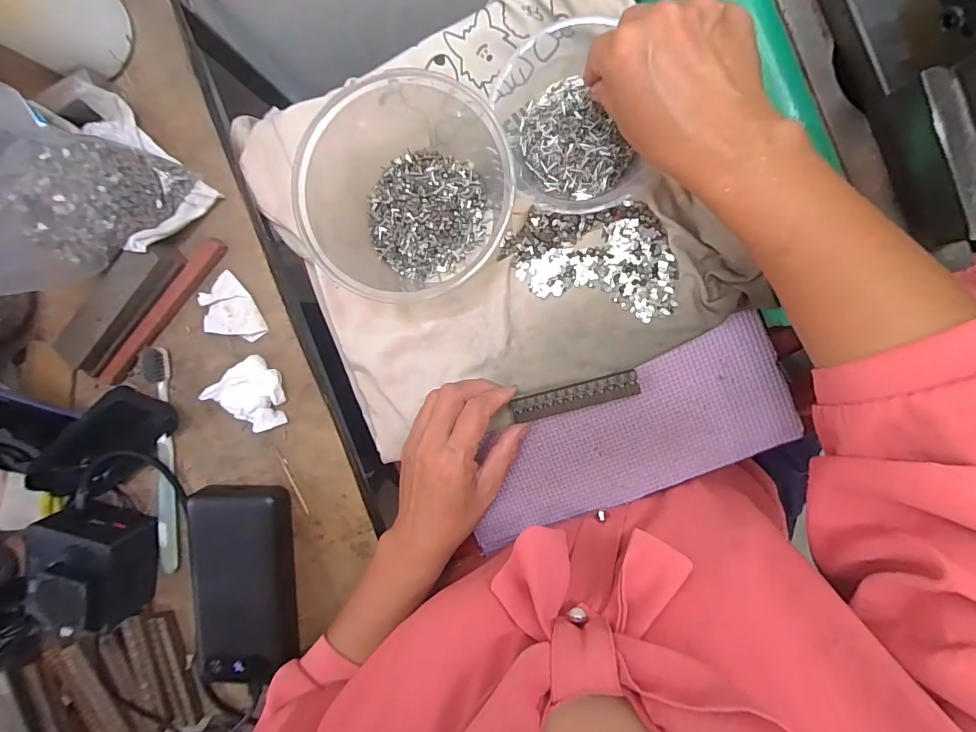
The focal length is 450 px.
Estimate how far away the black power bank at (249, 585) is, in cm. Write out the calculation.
Edges: (236, 485), (250, 685)
Actual size across the view ≈ 15.8 cm
Size in pixels = √((250 − 236)² + (685 − 485)²) = 200 px
Distance = focal length × actual size ÷ size in pixels = 450 × 15.8 ÷ 200 = 35.5 cm
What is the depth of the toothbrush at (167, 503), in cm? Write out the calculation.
Edges: (153, 346), (166, 573)
Actual size across the view ≈ 18.2 cm
Size in pixels = √((166 − 153)² + (573 − 346)²) = 227 px
Distance = focal length × actual size ÷ size in pixels = 450 × 18.2 ÷ 227 = 36.1 cm
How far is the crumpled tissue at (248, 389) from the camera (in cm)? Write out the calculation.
Edges: (217, 381), (286, 423)
Actual size across the view ≈ 6.1 cm
Size in pixels = √((286 − 217)² + (423 − 381)²) = 81 px
Distance = focal length × actual size ÷ size in pixels = 450 × 6.1 ÷ 81 = 33.9 cm
